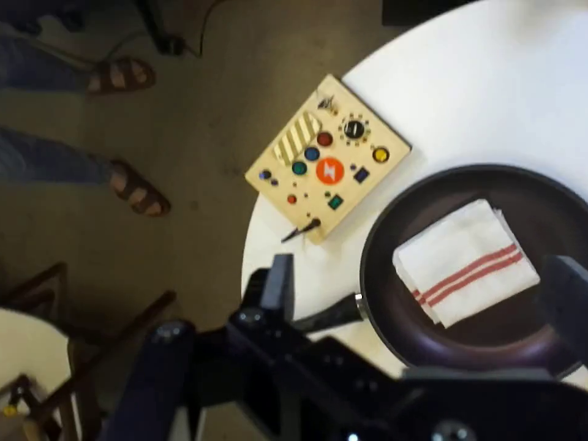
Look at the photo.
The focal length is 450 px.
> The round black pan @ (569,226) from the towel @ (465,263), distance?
13.8 centimeters
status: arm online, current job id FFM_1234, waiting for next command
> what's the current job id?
FFM_1234
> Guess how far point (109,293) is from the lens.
215.2 centimeters
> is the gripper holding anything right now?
it doesn't look like it's holding anything.
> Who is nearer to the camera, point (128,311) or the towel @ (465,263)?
The towel @ (465,263)
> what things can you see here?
a pan, a folded cloth, a wooden panel with buttons, a white table, someone's legs
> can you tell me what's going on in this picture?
a robot gripper is over a white table with a dark pan holding a folded striped cloth, next to a wooden panel of buttons and knobs, while someone in sandals stands nearby.
